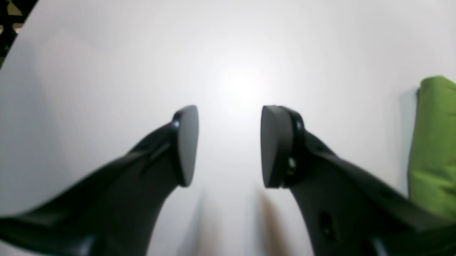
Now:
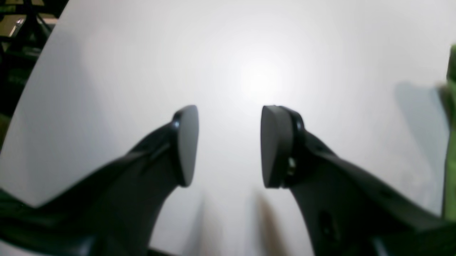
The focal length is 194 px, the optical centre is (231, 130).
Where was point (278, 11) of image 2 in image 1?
[247, 25]
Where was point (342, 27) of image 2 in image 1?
[308, 41]
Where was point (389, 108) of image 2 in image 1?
[353, 119]
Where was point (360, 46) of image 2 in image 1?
[325, 59]
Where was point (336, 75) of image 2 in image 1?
[302, 86]
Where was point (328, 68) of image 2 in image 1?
[294, 80]
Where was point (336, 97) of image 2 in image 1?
[302, 109]
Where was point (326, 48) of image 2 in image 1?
[292, 61]
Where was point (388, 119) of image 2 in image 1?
[352, 130]
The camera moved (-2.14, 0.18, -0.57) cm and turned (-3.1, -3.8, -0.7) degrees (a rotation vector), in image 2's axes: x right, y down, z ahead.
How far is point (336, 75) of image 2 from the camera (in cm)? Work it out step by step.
In image 1: (302, 86)
Lens distortion: small
Without the rotation = (302, 86) rotated by (3.1, 3.8, 0.7) degrees = (319, 74)
Disparity in x = 319 - 336 = -17 px
Pixels from centre = 319 - 231 = 88 px
Depth = (focal length · move right - pixels from centre · move ahead) / disparity = (194 · (-2.14) - 88 · (-0.57)) / (-17) = (-415.16 - (-50.16)) / (-17) = -365 / (-17) = 21.5 cm
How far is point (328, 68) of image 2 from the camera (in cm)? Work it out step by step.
In image 1: (294, 80)
Lens distortion: small
Without the rotation = (294, 80) rotated by (3.1, 3.8, 0.7) degrees = (310, 68)
Disparity in x = 310 - 328 = -18 px
Pixels from centre = 310 - 231 = 79 px
Depth = (focal length · move right - pixels from centre · move ahead) / disparity = (194 · (-2.14) - 79 · (-0.57)) / (-18) = (-415.16 - (-45.03)) / (-18) = -370.13 / (-18) = 20.6 cm
